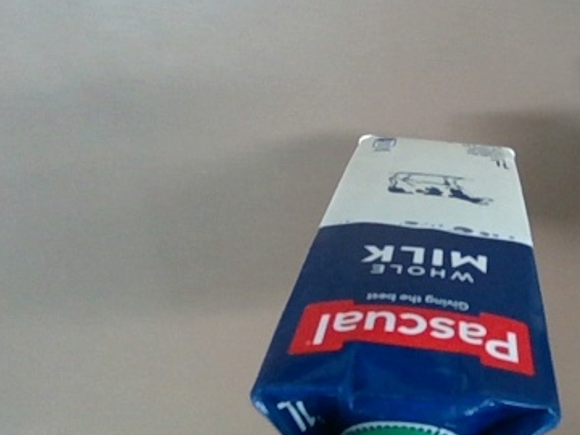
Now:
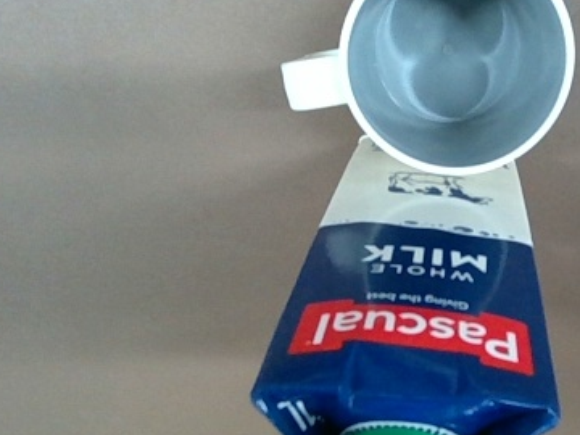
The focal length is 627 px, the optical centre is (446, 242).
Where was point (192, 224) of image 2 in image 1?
[532, 182]
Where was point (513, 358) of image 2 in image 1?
moved
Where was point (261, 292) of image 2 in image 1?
out of view
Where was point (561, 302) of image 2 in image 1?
out of view
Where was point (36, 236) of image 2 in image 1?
hidden
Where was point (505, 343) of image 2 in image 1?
moved
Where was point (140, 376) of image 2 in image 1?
hidden
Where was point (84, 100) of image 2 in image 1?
[454, 92]
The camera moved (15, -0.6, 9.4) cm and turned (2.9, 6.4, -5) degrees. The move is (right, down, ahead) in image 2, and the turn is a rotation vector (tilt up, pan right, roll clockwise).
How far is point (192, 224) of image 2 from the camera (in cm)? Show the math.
Match in image 1: (532, 182)
Lens distortion: small
Without the rotation = (532, 182) rotated by (-2.9, -6.4, 5) degrees = (465, 219)
Disparity in x = 465 - 192 = 273 px
Pixels from centre = 465 - 446 = 19 px
Depth = (focal length · move right - pixels from centre · move ahead) / disparity = (627 · 15 - 19 · 9.4) / 273 = (9405 - 178.6) / 273 = 9226.4 / 273 = 33.8 cm
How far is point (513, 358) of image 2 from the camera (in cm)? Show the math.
Match in image 1: it moved, so can't triangulate
Depth ≈ 15.0 cm
